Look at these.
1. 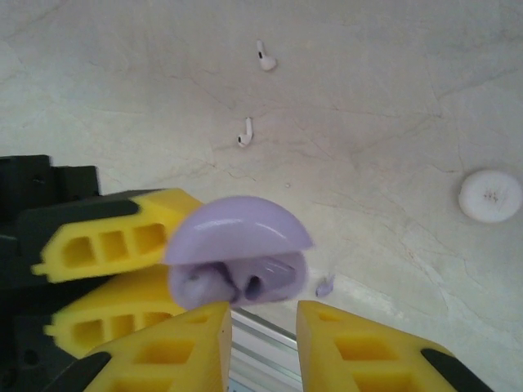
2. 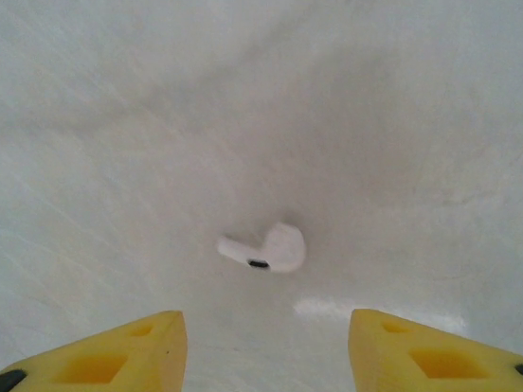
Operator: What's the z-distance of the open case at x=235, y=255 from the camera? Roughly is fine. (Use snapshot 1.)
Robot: 9cm.
